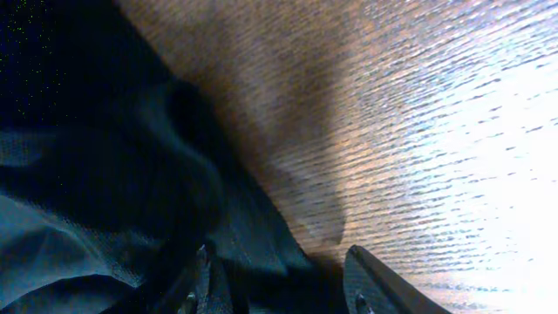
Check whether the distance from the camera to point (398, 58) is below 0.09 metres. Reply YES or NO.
YES
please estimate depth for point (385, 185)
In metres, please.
~0.090 metres
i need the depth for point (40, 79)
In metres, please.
~0.092 metres
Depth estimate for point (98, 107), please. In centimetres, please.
~9.5 centimetres
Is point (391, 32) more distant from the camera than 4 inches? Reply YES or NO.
NO
